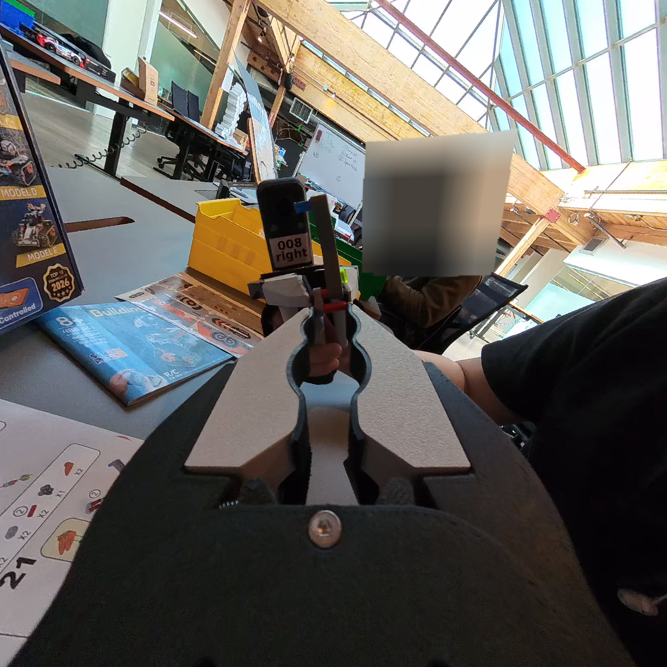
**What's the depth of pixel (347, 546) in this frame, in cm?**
4.8

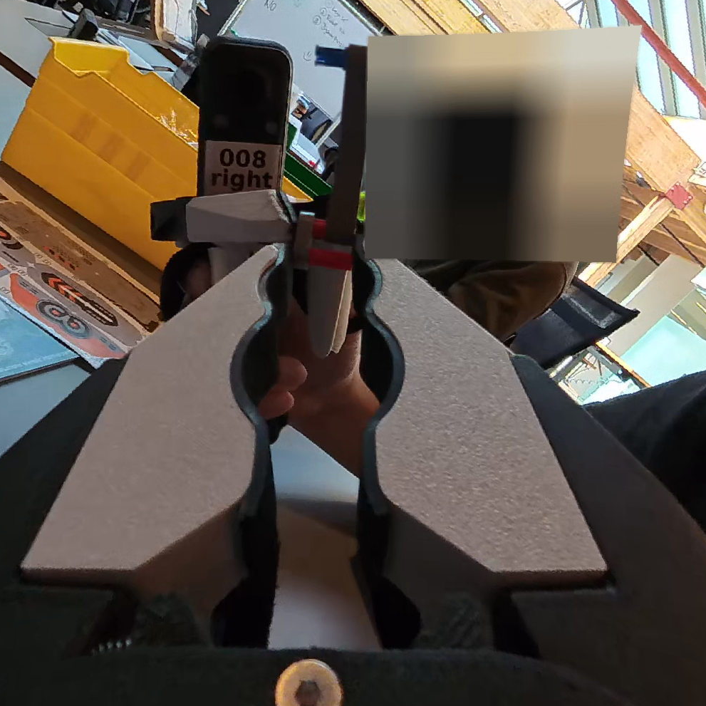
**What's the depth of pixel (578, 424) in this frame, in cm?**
8.5

